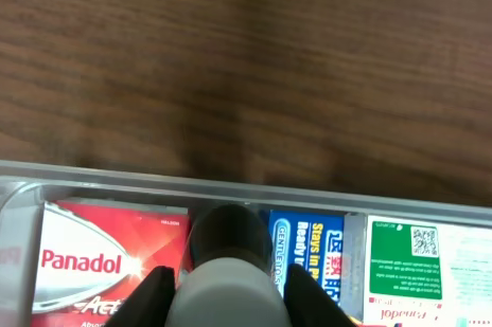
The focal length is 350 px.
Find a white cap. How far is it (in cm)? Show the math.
Location: (227, 316)
Opposite edges: (172, 304), (283, 304)
Size in the image = 283 - 172 = 111 px
Real size ≈ 2.4 cm
Depth = focal length * real size / size in the image = 350 * 2.4 / 111 = 7.6 cm
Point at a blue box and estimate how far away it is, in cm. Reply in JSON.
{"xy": [306, 234], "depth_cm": 18.6}
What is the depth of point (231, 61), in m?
0.215
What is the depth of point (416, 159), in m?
0.229
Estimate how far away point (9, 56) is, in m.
0.198
